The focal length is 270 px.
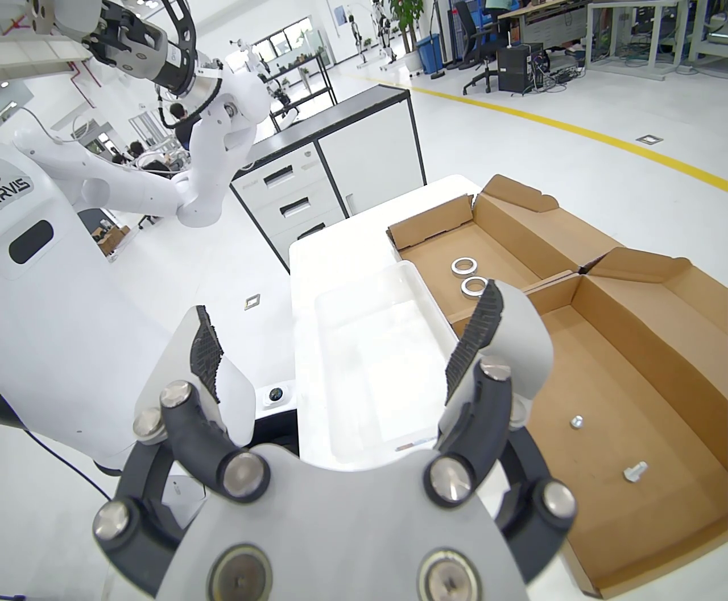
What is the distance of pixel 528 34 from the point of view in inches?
110.83

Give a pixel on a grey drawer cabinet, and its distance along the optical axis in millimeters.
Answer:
[317,182], 1084 millimeters

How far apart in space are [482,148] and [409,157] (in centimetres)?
172.2

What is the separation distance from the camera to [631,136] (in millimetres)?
1724

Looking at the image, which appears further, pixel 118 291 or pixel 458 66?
pixel 458 66

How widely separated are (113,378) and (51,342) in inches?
3.45

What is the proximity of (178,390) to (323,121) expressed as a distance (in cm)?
118.7

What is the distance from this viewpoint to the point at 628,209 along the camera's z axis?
52.89 inches

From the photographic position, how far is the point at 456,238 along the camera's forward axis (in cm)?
64.2

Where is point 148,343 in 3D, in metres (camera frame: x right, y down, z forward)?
(-0.313, 0.082, 0.425)

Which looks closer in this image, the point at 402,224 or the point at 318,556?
the point at 318,556

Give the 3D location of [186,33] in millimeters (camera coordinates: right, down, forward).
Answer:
(-214, -343, 341)

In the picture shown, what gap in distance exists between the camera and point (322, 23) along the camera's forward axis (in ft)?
16.250

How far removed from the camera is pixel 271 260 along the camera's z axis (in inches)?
89.05

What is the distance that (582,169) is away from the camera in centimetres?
168.1

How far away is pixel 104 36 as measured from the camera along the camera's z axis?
0.271m

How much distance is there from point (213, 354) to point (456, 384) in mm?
87

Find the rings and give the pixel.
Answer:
[466, 265]

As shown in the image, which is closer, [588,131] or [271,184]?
[271,184]
